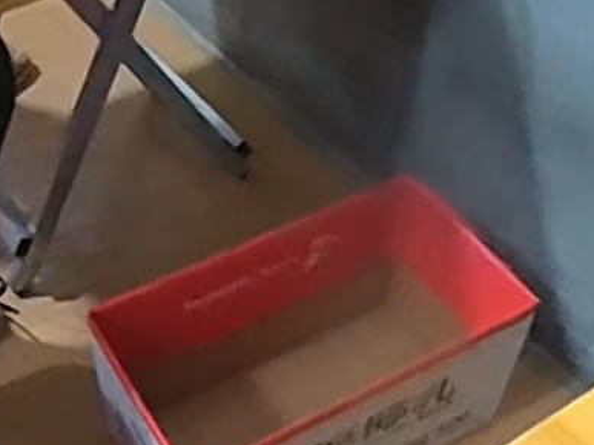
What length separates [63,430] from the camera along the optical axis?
1.024 m

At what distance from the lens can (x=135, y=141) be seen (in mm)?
1248

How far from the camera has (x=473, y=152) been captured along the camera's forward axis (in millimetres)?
1011

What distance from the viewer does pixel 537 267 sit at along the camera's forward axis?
3.222 feet

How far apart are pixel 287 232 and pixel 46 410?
0.358 meters

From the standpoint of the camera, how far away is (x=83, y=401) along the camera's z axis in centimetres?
103.8

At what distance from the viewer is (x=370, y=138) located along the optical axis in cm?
134.5

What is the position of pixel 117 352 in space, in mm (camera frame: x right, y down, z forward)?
(-167, 120, 836)

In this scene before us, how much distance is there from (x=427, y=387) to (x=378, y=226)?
0.609 ft

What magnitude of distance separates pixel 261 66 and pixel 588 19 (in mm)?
638

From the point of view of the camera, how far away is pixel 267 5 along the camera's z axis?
1.326 metres

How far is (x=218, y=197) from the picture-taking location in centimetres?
128.6

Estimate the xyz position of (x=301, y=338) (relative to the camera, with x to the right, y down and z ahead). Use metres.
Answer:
(0.004, 0.124, 0.976)

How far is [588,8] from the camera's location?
0.822 m

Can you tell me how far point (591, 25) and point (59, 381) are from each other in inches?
26.28

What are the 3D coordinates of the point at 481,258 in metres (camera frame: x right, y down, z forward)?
(0.169, 0.035, 0.869)
